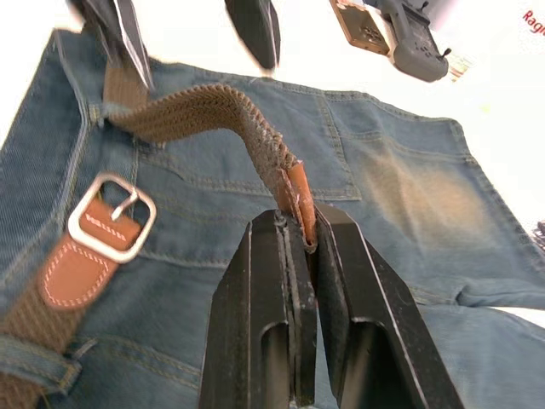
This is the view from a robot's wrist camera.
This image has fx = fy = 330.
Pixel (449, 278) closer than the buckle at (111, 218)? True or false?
False
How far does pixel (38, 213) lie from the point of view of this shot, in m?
0.187 m
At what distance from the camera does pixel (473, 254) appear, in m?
0.333 m
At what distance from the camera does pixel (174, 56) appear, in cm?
34.5 cm
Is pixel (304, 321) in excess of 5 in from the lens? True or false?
False
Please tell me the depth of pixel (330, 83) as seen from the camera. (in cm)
43.8 cm
